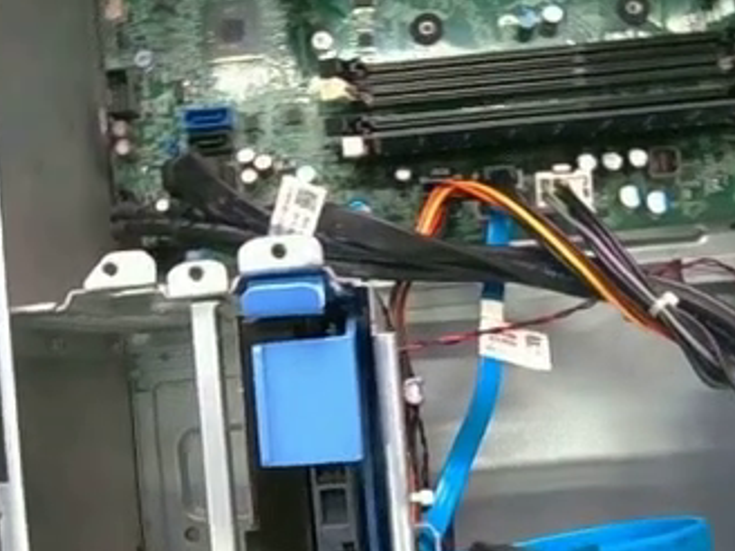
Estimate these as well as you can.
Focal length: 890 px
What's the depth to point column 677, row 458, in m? I'd estimate 0.337 m.
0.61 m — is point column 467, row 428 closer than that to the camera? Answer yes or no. Yes
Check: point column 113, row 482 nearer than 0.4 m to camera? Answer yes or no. Yes
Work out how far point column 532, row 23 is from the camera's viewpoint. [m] Roughly 0.330 m.
